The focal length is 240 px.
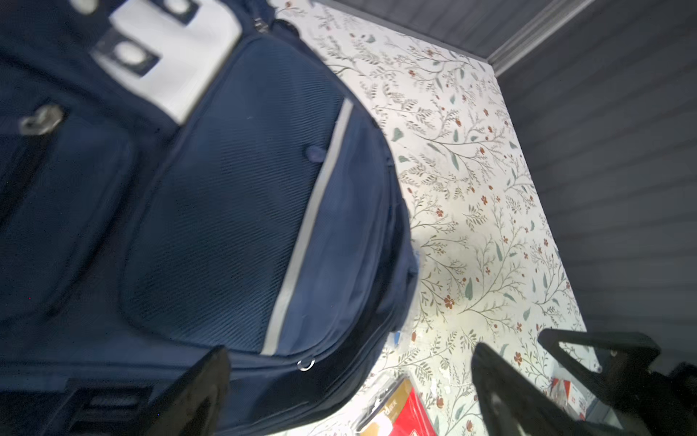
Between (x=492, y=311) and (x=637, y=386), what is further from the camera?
(x=492, y=311)

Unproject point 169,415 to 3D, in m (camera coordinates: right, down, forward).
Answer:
(-0.047, 0.049, 0.064)

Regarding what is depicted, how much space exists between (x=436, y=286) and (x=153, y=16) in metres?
0.39

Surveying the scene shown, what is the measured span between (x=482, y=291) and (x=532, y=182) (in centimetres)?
33.2

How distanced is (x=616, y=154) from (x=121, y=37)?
76.7 cm

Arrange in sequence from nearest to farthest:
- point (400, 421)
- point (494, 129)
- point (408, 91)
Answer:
point (400, 421)
point (408, 91)
point (494, 129)

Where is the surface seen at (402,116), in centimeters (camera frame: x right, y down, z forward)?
(8.9, -15.7, 40.3)

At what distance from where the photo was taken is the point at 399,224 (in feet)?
0.86

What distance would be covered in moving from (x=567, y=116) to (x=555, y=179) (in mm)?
132

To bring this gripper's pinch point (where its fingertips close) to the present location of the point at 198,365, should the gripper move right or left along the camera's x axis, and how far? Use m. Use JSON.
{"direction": "left", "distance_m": 0.049}

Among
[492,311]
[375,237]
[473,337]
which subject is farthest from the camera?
[492,311]

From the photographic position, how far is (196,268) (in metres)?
0.15

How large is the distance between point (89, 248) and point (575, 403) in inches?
24.47

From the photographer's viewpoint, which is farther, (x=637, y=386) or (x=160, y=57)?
(x=637, y=386)

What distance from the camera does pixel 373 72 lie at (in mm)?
396

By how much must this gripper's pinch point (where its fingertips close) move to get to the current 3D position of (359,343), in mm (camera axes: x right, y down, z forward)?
(11, 51, 118)

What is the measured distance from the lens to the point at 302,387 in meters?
0.20

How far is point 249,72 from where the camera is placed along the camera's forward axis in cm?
19.8

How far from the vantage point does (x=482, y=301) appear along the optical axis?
0.38m

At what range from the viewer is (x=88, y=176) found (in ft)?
0.45

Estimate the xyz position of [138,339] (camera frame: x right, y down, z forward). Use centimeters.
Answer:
(-11.7, 6.3, 13.6)

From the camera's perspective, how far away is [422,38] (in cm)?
49.3

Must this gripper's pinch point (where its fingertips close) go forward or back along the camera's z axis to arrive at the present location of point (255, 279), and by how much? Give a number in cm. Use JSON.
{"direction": "forward", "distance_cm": 7.8}

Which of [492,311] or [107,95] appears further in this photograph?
[492,311]

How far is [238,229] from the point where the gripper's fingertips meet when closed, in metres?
0.12

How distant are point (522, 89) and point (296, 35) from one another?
2.045 ft

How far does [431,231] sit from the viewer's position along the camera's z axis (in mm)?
367
